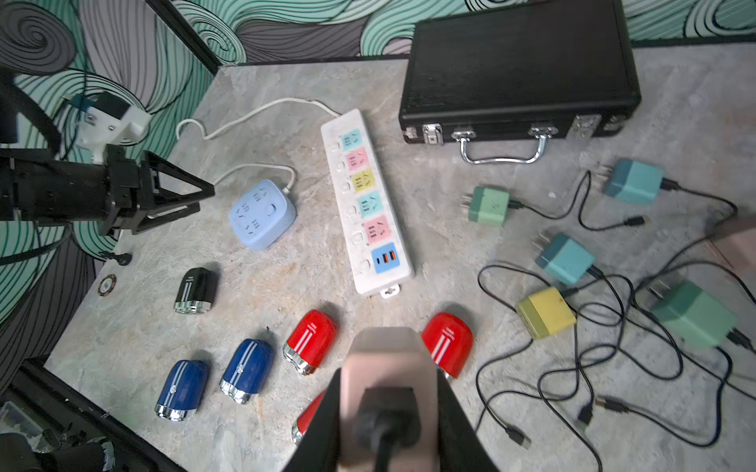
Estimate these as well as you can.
Find the true width of the yellow adapter.
(A) 5.0 cm (B) 1.1 cm (C) 2.3 cm (D) 0.5 cm
=> (A)
Give the depth of the yellow adapter relative to the camera.
(A) 29.2 cm (B) 59.7 cm (C) 122.1 cm (D) 249.5 cm
=> (A)
